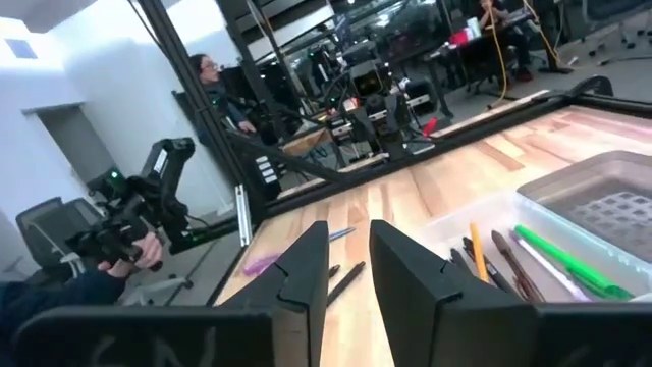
From the jaws, how far left or right is the yellow highlighter (inches)? Roughly is fine. Answer: 6in right
Along the approach axis, how far is the black pen at pixel <357, 270> ahead of the jaws (inches)? Roughly is fine. Answer: 11in
what is distance of the yellow highlighter to the camera
Use inches. Roughly is fine. Answer: 14in
Horizontal and vertical move so the jaws point at the black pen at pixel <357, 270> (inches)? Roughly is fine. Answer: 1in right, 8in down
Quick one: in the hand's frame, is the yellow highlighter up or down from the tool line, and how far (inches)? Roughly is fine. Answer: 6in down
